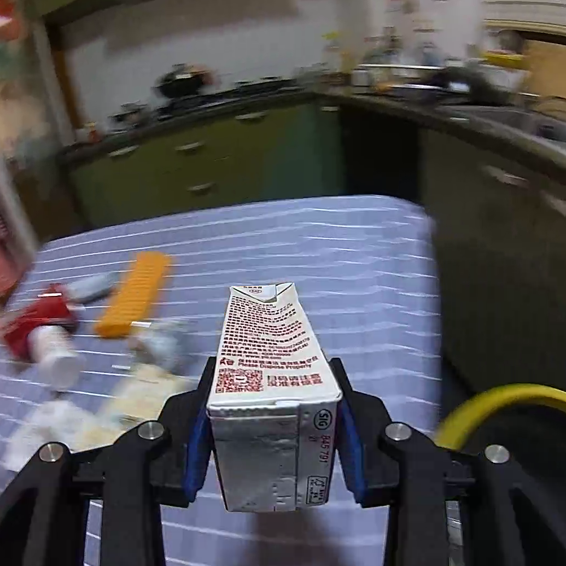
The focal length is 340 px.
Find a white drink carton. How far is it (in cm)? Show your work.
Location: (269, 365)
Edge pixels: (207, 401), (342, 394)
Size in pixels = √((342 - 207)² + (401 - 394)²) = 135 px
True size ≈ 3.6 cm
Distance = focal length · true size / size in pixels = 340 · 3.6 / 135 = 9.1 cm
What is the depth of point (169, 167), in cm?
151.4
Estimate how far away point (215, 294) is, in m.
0.40
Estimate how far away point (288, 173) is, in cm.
166.5
